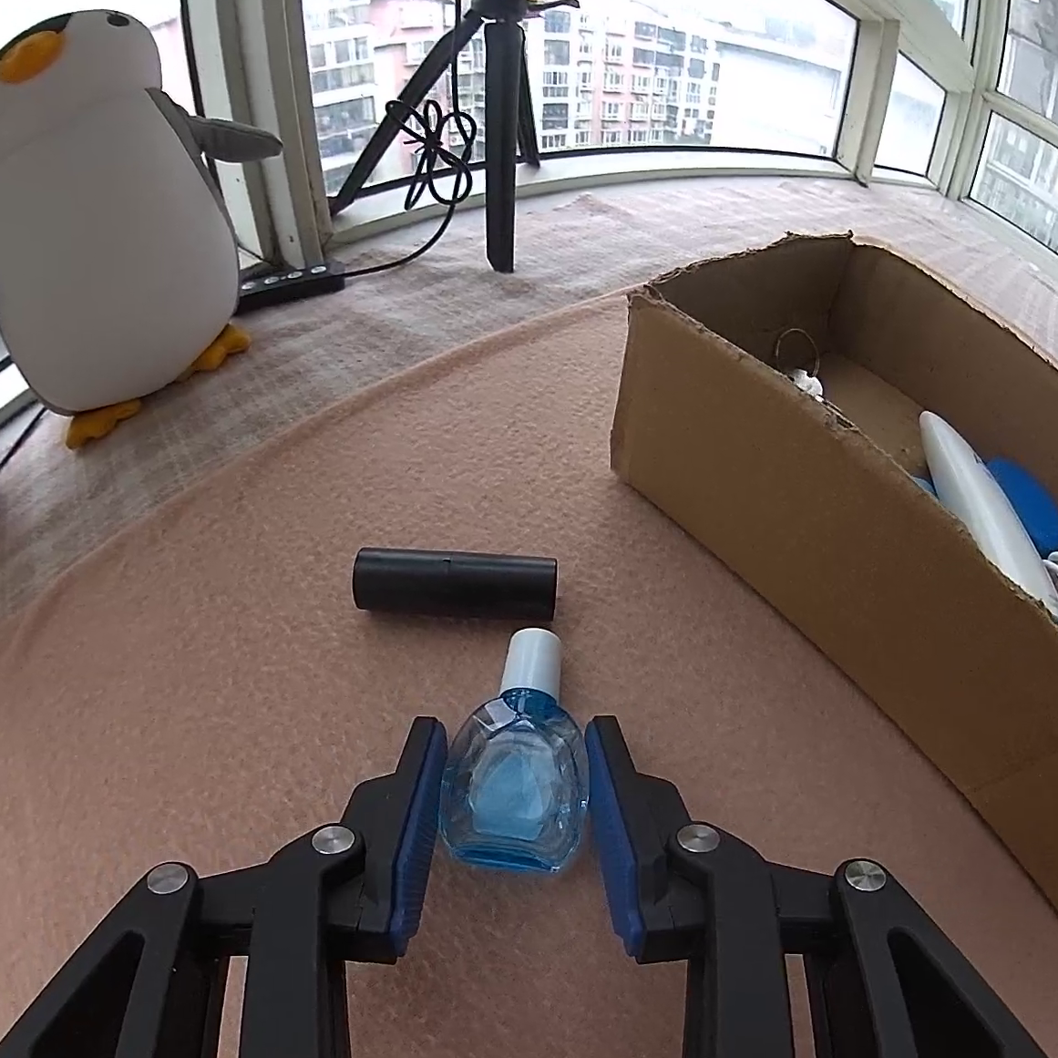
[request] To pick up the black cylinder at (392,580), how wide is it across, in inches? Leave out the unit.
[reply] 0.6
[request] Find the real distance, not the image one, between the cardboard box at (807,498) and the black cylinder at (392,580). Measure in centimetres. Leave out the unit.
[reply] 10.0
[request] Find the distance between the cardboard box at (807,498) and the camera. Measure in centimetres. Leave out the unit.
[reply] 11.2
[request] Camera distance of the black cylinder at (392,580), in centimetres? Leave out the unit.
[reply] 13.6
